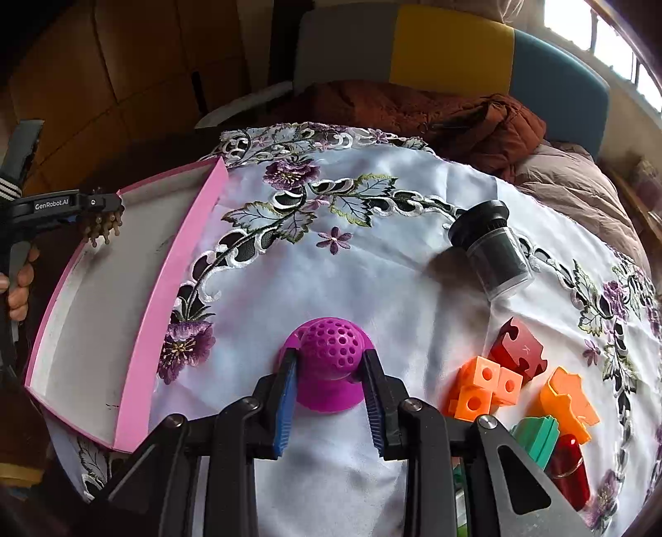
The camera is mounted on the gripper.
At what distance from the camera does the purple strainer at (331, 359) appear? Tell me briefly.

Roughly 10.6 centimeters.

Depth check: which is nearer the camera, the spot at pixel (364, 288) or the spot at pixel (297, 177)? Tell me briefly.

Should be the spot at pixel (364, 288).

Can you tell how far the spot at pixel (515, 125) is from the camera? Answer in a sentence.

I'd say 34.9 centimeters.

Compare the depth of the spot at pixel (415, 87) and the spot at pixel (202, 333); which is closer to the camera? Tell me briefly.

The spot at pixel (202, 333), I think.

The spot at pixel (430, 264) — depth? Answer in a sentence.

It's roughly 18.8 centimeters from the lens.

